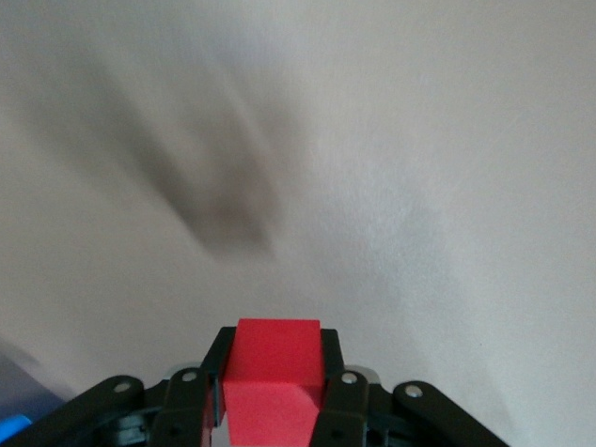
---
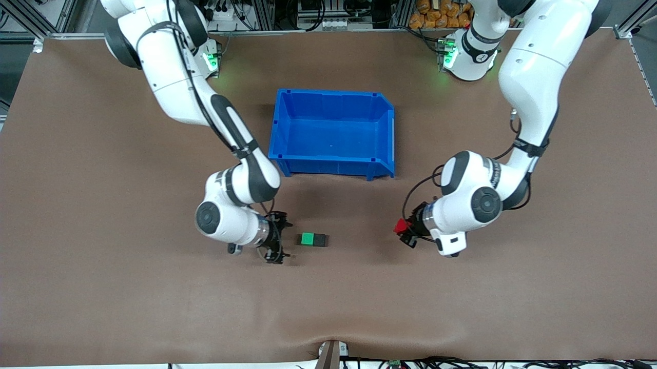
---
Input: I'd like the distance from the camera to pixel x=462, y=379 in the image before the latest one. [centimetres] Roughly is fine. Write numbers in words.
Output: twenty-seven centimetres
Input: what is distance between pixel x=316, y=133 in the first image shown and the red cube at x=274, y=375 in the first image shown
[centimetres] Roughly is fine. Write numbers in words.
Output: twelve centimetres
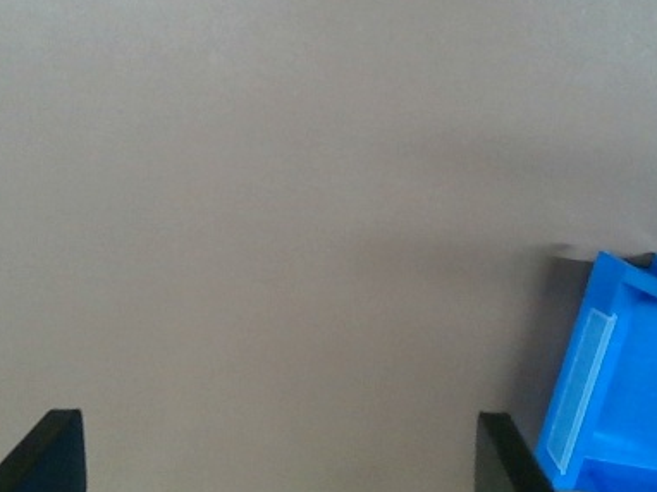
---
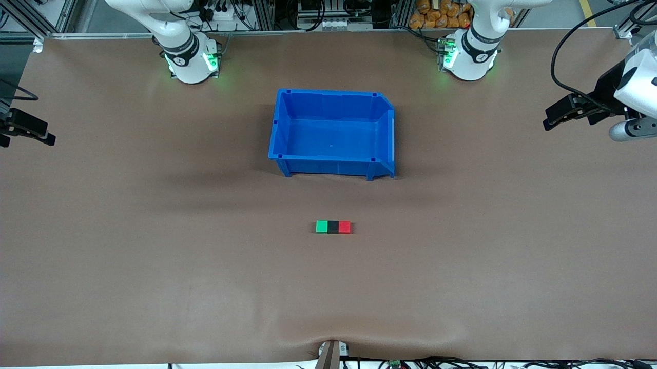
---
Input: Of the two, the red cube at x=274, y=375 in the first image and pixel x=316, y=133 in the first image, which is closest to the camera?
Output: the red cube at x=274, y=375 in the first image
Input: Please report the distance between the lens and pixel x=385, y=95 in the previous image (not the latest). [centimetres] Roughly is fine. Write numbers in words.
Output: fifty-nine centimetres
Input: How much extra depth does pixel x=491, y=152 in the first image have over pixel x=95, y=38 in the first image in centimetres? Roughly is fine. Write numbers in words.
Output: three centimetres
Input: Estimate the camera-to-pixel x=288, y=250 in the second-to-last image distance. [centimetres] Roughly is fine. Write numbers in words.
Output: sixty-three centimetres
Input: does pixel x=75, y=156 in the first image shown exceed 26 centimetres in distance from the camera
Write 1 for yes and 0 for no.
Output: 0
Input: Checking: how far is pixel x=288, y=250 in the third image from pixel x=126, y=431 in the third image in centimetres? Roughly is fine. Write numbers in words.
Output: twenty-five centimetres
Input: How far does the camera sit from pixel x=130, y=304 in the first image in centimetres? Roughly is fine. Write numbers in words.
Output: twenty-three centimetres
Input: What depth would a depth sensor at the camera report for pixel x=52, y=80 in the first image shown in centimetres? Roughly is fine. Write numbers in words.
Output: seventeen centimetres
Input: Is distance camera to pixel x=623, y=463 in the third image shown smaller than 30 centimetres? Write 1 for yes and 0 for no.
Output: 0
